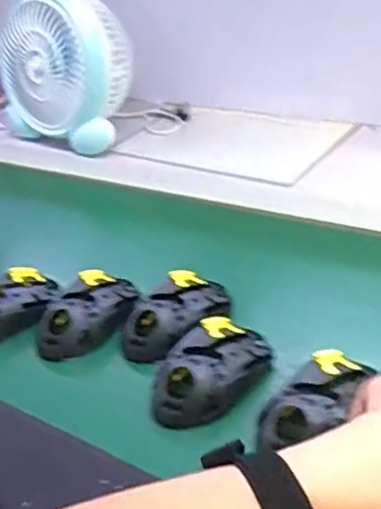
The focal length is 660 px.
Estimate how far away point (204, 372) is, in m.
0.515
